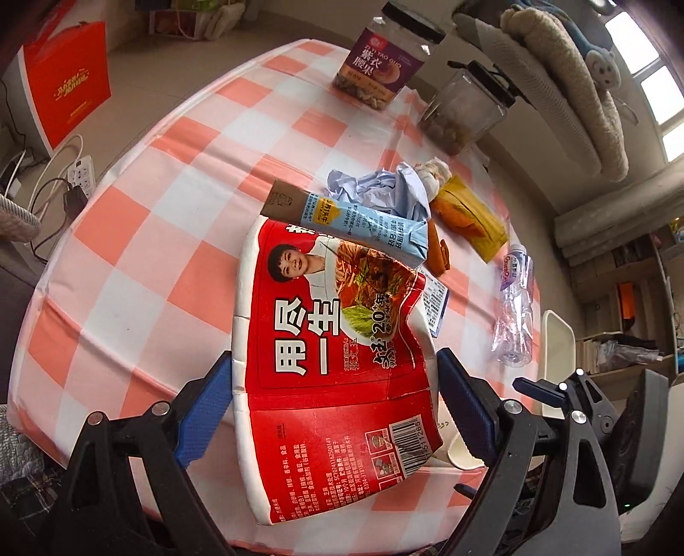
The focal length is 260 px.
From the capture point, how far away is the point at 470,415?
78 mm

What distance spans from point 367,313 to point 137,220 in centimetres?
19.7

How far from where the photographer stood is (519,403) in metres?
0.07

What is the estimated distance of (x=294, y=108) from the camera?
272 millimetres

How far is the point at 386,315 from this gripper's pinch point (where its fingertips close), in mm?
33

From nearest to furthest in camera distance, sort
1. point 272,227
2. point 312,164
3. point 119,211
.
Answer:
1. point 272,227
2. point 119,211
3. point 312,164

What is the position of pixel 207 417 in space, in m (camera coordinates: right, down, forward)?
(-0.047, 0.048, 0.078)

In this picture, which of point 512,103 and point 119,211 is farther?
point 512,103

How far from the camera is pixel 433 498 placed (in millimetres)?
196

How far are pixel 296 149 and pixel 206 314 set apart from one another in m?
0.19

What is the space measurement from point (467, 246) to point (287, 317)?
0.30m

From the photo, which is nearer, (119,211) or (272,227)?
(272,227)

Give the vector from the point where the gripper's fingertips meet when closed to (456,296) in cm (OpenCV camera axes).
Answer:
(13.9, -2.0, 15.3)

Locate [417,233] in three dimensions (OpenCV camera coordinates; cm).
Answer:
(5.7, -3.5, 17.7)

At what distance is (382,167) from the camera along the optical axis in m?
0.29

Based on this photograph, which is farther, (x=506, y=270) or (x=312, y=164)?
(x=506, y=270)

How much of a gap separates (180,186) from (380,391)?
22.2cm

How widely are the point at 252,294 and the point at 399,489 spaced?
0.23 metres

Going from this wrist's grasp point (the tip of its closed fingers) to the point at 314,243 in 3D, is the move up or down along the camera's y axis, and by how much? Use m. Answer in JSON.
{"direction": "up", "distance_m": 0.053}

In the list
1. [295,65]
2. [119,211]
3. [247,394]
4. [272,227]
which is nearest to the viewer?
[247,394]

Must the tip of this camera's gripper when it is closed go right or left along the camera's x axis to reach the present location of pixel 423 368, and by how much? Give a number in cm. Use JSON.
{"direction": "right", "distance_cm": 4.0}

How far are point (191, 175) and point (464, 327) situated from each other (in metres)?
0.32

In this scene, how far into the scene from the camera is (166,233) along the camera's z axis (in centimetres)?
17.8

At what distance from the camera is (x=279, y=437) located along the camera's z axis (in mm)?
92

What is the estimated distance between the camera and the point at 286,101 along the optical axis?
0.888ft

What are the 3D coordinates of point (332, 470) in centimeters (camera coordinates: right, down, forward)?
(-0.2, 7.7, 8.9)

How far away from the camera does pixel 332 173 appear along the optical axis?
0.24 meters
